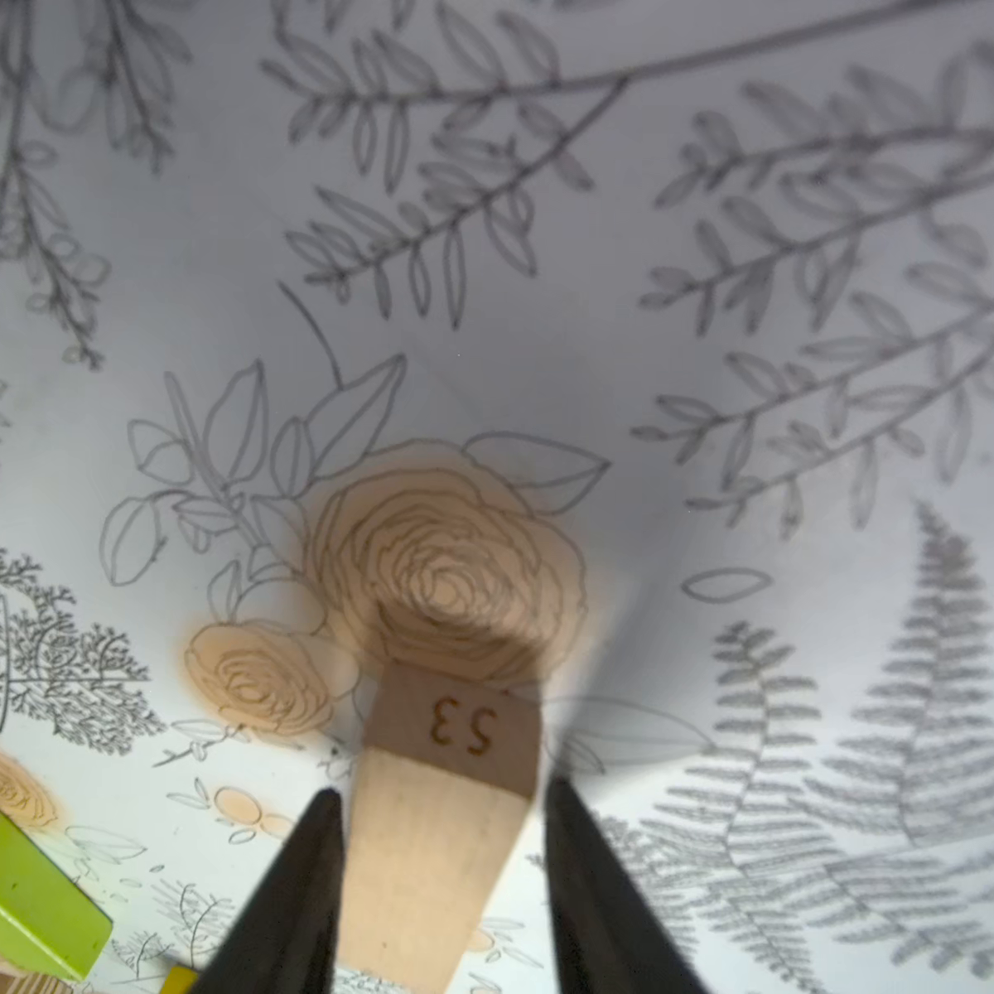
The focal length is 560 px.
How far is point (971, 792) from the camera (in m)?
0.078
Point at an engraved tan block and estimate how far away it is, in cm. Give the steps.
Pixel: (449, 764)
Opposite edges: (351, 809), (507, 858)
Size in the image = sqrt((507 - 351)^2 + (858 - 809)^2) = 164 px
True size ≈ 2.4 cm
Depth = focal length * true size / size in the image = 560 * 2.4 / 164 = 8.2 cm
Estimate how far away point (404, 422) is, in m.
0.068
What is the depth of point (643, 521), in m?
0.068
